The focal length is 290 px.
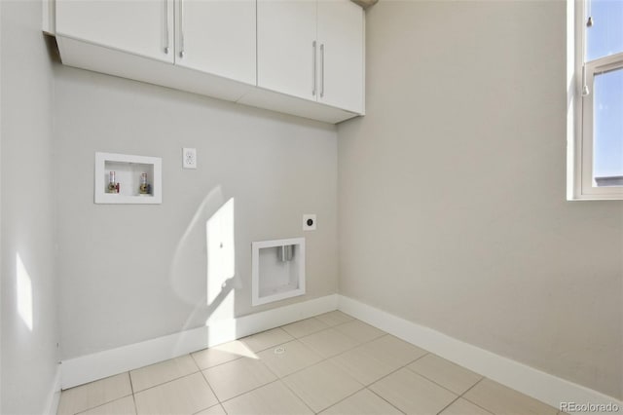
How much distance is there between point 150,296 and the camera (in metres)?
1.71

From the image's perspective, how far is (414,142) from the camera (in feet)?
6.43

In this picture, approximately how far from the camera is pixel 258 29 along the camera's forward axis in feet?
5.71

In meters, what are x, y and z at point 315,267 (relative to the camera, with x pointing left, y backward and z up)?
(-0.04, -2.46, -0.51)

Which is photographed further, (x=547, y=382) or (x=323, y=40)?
(x=323, y=40)

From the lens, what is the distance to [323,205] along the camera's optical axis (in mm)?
2508

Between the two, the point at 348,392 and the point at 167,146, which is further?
the point at 167,146

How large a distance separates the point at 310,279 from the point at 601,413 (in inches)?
68.6

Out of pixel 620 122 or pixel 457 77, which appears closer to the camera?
pixel 620 122

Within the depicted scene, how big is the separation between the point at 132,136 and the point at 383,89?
1.70m

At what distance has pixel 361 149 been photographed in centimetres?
235

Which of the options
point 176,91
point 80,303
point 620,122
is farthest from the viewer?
point 176,91

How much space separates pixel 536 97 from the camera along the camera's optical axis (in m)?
1.42

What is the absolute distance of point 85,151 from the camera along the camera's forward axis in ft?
5.02

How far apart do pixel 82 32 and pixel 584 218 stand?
93.0 inches

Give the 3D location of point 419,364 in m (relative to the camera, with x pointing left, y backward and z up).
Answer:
(-0.64, -1.72, -0.93)

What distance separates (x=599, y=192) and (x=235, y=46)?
6.48ft

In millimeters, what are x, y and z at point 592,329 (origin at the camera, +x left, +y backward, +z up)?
(-1234, -1273, -537)

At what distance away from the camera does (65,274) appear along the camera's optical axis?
1.49 metres

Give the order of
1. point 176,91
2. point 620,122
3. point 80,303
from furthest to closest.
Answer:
point 176,91 → point 80,303 → point 620,122

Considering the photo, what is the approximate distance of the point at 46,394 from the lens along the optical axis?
118cm

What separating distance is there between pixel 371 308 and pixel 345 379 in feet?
2.51

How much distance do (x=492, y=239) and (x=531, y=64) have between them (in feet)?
2.96
